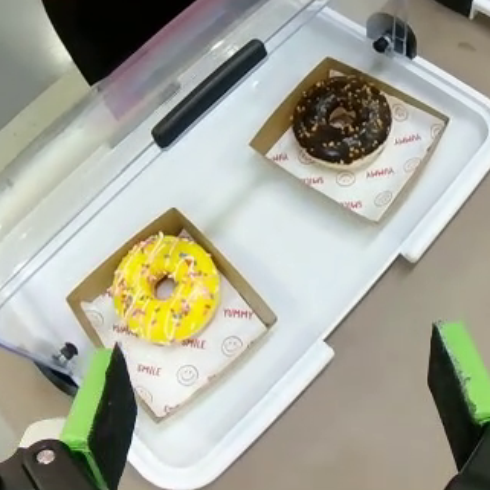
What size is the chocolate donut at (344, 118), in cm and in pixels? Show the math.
True size ≈ 9.2 cm
Edges: (293, 122), (391, 122)
Apparent size = 391 - 293 = 98 px
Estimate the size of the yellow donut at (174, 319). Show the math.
True size ≈ 9.3 cm
Edges: (129, 327), (205, 250)
Apparent size = √((205 - 129)² + (327 - 250)²) = 108 px
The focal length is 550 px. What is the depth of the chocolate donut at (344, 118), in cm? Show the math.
Depth = focal length × true size / apparent size = 550 × 9.2 / 98 = 51.6 cm
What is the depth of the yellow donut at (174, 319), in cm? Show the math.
Depth = focal length × true size / apparent size = 550 × 9.3 / 108 = 47.4 cm
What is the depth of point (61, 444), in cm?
9.6
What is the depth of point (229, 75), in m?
0.34
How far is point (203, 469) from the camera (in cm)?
38.9
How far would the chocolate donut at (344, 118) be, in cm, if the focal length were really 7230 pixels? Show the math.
Depth = focal length × true size / apparent size = 7230 × 9.2 / 98 = 678.7 cm
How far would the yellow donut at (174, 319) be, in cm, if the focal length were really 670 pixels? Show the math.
Depth = focal length × true size / apparent size = 670 × 9.3 / 108 = 57.7 cm
